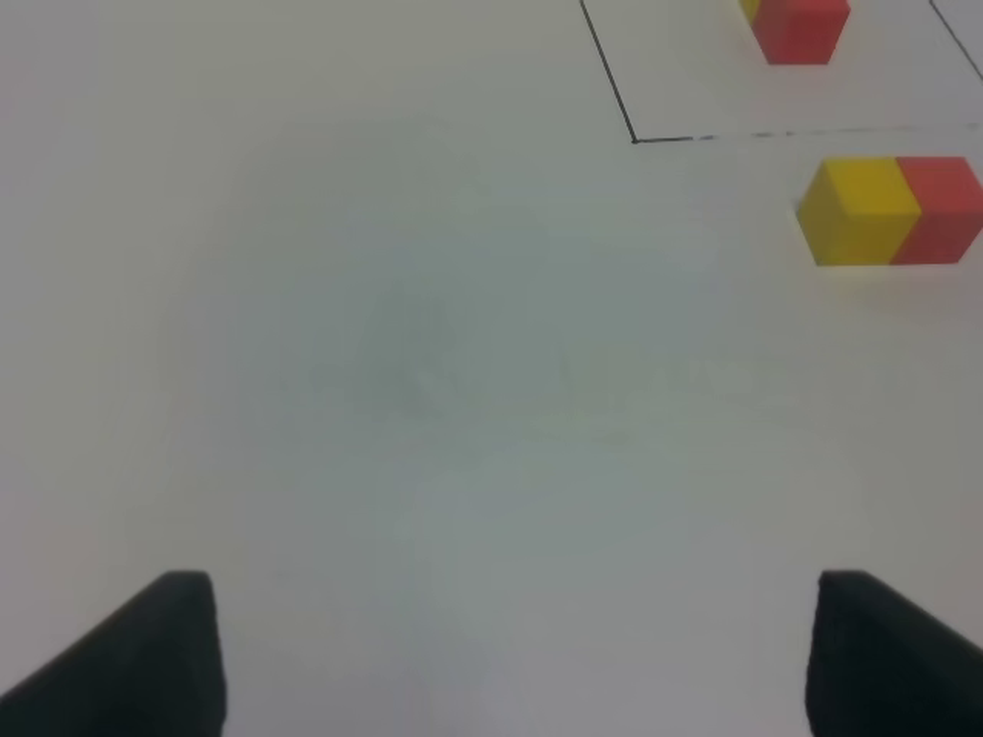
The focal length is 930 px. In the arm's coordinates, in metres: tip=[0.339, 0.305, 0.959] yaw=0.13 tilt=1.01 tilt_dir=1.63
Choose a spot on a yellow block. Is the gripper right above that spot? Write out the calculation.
Yellow block: pixel (857, 211)
Going straight down, the gripper lands: below the picture
Error right in the picture ≈ 0.196 m
Error up in the picture ≈ 0.278 m
Picture right, in the arm's axes = (cos(yaw), sin(yaw)) = (cos(0.13), sin(0.13)) = (0.992, 0.130)
Picture up, in the arm's axes = (-sin(yaw), cos(yaw)) = (-0.130, 0.992)
Move = error right × picture right + error up × picture up = 0.196 × (0.992, 0.130) + 0.278 × (-0.130, 0.992) = (0.158, 0.301) m
New position = tip + move = (0.339, 0.305) + (0.158, 0.301) = (0.497, 0.606) m
Distance to move = √(0.158² + 0.301²) = 0.340 m
Lined up (within 0.02 m)? 0.340 ≥ 0.02, so no
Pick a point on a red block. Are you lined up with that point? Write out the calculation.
Red block: pixel (946, 188)
Going straight down, the gripper lands: below the picture
Error right in the picture ≈ 0.244 m
Error up in the picture ≈ 0.295 m
Picture right, in the arm's axes = (cos(yaw), sin(yaw)) = (cos(0.13), sin(0.13)) = (0.992, 0.130)
Picture up, in the arm's axes = (-sin(yaw), cos(yaw)) = (-0.130, 0.992)
Move = error right × picture right + error up × picture up = 0.244 × (0.992, 0.130) + 0.295 × (-0.130, 0.992) = (0.204, 0.324) m
New position = tip + move = (0.339, 0.305) + (0.204, 0.324) = (0.543, 0.629) m
Distance to move = √(0.204² + 0.324²) = 0.383 m
Lined up (within 0.02 m)? 0.383 ≥ 0.02, so no
